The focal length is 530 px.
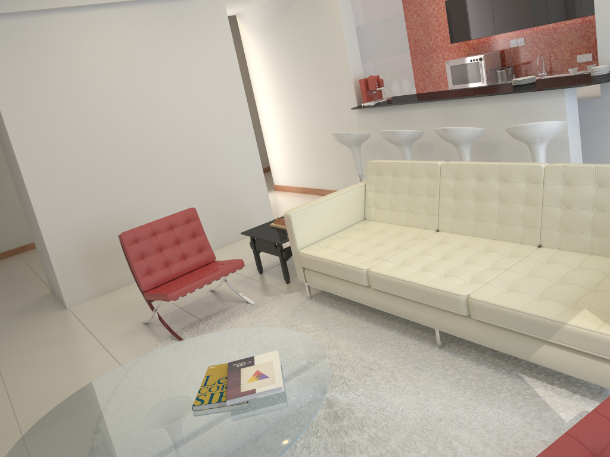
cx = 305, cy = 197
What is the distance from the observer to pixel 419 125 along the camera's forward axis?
18.7 feet

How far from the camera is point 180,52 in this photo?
5628 mm

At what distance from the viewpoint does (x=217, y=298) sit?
4635 mm

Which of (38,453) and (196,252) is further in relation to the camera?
(196,252)

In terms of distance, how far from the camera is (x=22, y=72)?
4.78 metres

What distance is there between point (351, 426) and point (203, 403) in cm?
77

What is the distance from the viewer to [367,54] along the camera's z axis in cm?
667

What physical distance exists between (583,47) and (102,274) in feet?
21.9

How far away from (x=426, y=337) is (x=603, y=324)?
1.20 m

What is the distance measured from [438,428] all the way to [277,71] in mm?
5878

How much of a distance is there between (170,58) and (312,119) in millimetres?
2269

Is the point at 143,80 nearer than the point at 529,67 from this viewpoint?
Yes

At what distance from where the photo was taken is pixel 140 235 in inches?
168

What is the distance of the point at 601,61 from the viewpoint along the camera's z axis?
4643mm

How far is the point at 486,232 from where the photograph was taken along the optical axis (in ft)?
11.4

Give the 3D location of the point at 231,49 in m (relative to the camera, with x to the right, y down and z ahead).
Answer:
(-0.83, -1.68, 5.98)

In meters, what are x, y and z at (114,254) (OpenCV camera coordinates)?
(-1.94, 0.58, 5.37)

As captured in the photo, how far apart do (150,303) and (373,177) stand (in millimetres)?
2070

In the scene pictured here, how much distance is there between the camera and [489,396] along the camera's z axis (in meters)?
2.65

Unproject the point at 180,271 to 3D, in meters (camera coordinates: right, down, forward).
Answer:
(-1.03, 0.61, 4.39)

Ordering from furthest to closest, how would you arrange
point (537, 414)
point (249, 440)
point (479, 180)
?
point (479, 180), point (537, 414), point (249, 440)

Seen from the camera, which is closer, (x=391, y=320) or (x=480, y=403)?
(x=480, y=403)

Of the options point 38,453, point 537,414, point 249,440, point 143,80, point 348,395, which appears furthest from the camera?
point 143,80
